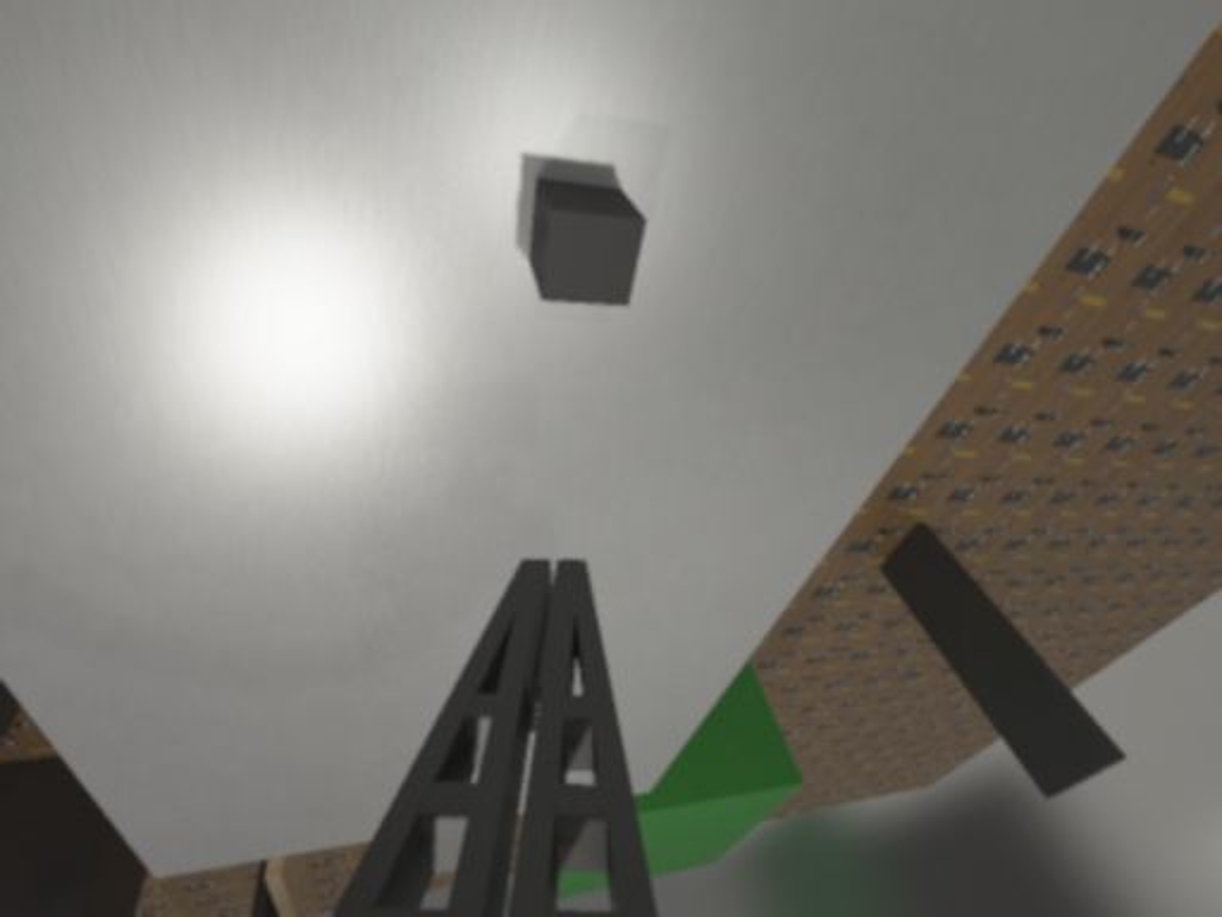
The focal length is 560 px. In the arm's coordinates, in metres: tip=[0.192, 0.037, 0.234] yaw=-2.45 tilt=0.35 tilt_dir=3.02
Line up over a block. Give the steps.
Block: at (585, 242)
Where the gripper would land: (469, 150)
Offset right in the picture: about 0.050 m
Offset up in the picture: about -0.032 m
Picture right, in the arm's axes = (cos(yaw), sin(yaw)) = (cos(-2.45), sin(-2.45)) = (-0.770, -0.638)
Picture up, in the arm's axes = (-sin(yaw), cos(yaw)) = (0.638, -0.770)
Move = offset right * picture right + offset up * picture up = 0.050 * (-0.770, -0.638) + (-0.032) * (0.638, -0.770) = (-0.059, -0.007) m
Target = tip + move = (0.192, 0.037) + (-0.059, -0.007) = (0.133, 0.030) m
Distance to move = sqrt((-0.059)^2 + (-0.007)^2) = 0.059 m
Lined up before the move (within 0.02 m)? 0.059 >= 0.02, so no
